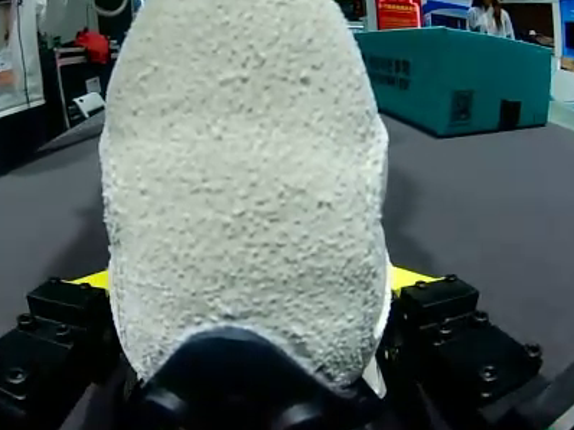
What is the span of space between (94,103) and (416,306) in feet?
7.87

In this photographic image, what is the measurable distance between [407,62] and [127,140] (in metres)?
0.44

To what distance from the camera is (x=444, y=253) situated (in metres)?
0.17

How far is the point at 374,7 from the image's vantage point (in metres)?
5.42

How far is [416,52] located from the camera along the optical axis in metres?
0.35

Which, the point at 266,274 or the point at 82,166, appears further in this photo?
the point at 82,166

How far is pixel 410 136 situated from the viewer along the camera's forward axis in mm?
363

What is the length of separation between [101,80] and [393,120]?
2404 mm

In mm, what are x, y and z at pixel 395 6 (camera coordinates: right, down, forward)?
(2621, -4478, 5384)

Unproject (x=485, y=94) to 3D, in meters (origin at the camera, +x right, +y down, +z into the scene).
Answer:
(0.281, -0.148, 0.335)

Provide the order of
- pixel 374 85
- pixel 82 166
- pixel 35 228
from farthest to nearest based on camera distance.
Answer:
1. pixel 374 85
2. pixel 82 166
3. pixel 35 228

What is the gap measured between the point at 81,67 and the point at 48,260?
224.6 cm

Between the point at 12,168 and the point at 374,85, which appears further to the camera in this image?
the point at 374,85

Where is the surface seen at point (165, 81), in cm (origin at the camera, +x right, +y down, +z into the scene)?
(-2.5, -2.7, 5.4)

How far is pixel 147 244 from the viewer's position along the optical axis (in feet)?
0.19

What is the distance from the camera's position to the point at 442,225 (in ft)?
0.62

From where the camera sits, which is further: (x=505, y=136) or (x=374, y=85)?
(x=374, y=85)

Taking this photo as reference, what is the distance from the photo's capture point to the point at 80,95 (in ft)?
5.61

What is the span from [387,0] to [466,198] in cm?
726.6

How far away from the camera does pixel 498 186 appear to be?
22.7 centimetres

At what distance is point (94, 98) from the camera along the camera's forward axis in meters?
1.81

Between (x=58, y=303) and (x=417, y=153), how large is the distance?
32.9 centimetres

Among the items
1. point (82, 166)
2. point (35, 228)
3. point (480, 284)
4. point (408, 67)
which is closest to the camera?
point (480, 284)
